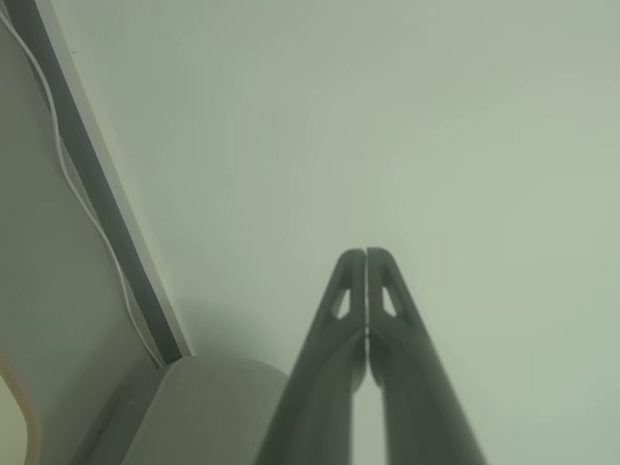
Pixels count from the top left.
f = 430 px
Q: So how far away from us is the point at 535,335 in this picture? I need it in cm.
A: 79.1cm
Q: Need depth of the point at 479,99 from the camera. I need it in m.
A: 0.585m
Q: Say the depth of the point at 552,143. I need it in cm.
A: 59.4cm
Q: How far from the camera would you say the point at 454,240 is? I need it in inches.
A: 28.2in
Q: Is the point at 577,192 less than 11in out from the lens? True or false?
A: False
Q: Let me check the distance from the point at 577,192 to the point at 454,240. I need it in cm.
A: 21.2cm
